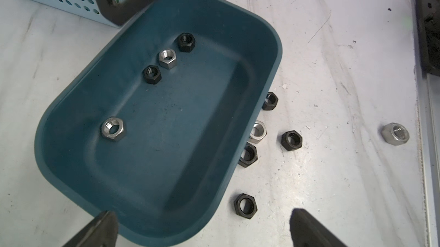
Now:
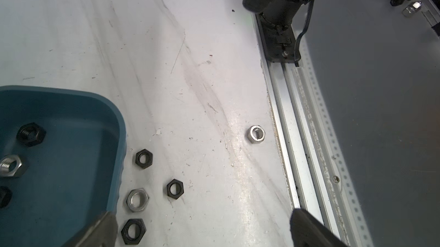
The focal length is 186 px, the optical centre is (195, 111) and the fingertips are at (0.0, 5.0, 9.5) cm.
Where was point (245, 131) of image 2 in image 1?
[379, 126]
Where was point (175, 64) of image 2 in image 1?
[314, 36]
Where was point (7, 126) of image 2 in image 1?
[174, 28]
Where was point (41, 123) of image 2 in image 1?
[195, 37]
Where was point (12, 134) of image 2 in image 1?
[174, 35]
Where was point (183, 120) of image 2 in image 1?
[311, 86]
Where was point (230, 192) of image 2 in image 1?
[348, 175]
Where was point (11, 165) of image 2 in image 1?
[168, 57]
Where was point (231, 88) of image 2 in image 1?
[371, 79]
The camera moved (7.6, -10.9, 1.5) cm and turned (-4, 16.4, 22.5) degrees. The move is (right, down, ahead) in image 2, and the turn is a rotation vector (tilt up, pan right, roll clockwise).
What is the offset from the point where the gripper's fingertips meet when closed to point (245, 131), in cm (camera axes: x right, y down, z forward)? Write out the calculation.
Match in image 1: (379, 126)
Lens distortion: small
Corrected for the turn = (379, 126) rotated by (4, -16.4, -22.5) degrees = (288, 62)
Disparity in y = 62 − 131 = -69 px
Pixels from centre = 62 − 111 = -49 px
Depth = (focal length × move down − pixels from centre × move ahead) / disparity = (186 × (-10.9) − (-49) × 1.5) / (-69) = (-2027.4 − (-73.5)) / (-69) = -1953.9 / (-69) = 28.3 cm
Right of the camera ≈ 7.7 cm
Down from the camera ≈ 2.9 cm
Offset = (right, down, depth) − fingertips = (7.7, 2.9, 28.3) − (0.0, 5.0, 9.5) = (7.7, -2.1, 18.8) cm
Is that point where the fingertips would close? no
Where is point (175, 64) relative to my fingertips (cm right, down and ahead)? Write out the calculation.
Match in image 1: (314, 36)
Lens distortion: small
Corrected for the turn = (314, 36) rotated by (4, -16.4, -22.5) degrees = (217, 2)
Disparity in y = 2 − 64 = -62 px
Pixels from centre = 2 − 111 = -109 px
Depth = (focal length × move down − pixels from centre × move ahead) / disparity = (186 × (-10.9) − (-109) × 1.5) / (-62) = (-2027.4 − (-163.5)) / (-62) = -1863.9 / (-62) = 30.1 cm
Right of the camera ≈ -3.2 cm
Down from the camera ≈ -7.2 cm
Offset = (right, down, depth) − fingertips = (-3.2, -7.2, 30.1) − (0.0, 5.0, 9.5) = (-3.2, -12.2, 20.6) cm
Is that point where the fingertips would close? no
